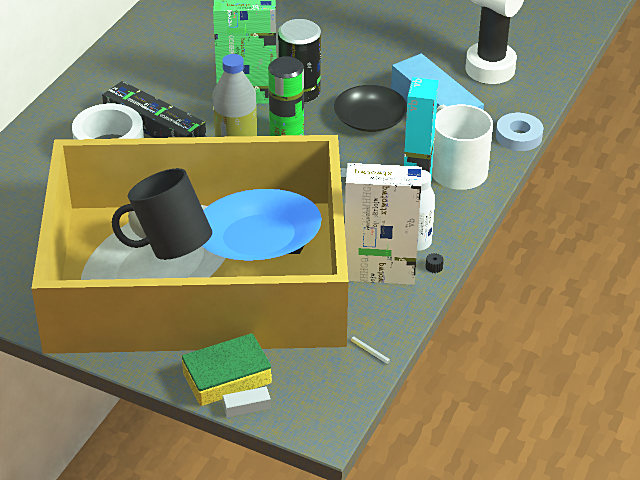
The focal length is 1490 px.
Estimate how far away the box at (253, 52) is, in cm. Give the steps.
True size ~ 9.2 cm
Edges: (215, 52), (275, 52)
Apparent size = 275 - 215 = 60 px
Distance = focal length * true size / apparent size = 1490 * 9.2 / 60 = 228.5 cm
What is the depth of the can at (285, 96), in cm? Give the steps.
True size ~ 5.1 cm
Edges: (269, 96), (303, 96)
Apparent size = 303 - 269 = 34 px
Distance = focal length * true size / apparent size = 1490 * 5.1 / 34 = 223.5 cm
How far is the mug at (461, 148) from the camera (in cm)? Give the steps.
True size ~ 12.5 cm
Edges: (459, 189), (465, 105)
Apparent size = sqrt((465 - 459)**2 + (189 - 105)**2) = 84 px
Distance = focal length * true size / apparent size = 1490 * 12.5 / 84 = 221.7 cm
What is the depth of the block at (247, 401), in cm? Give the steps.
True size ~ 5.9 cm
Edges: (223, 406), (269, 397)
Apparent size = sqrt((269 - 223)**2 + (406 - 397)**2) = 47 px
Distance = focal length * true size / apparent size = 1490 * 5.9 / 47 = 187.0 cm
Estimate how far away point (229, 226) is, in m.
2.037
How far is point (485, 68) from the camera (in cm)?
238.7
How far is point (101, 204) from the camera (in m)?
2.172
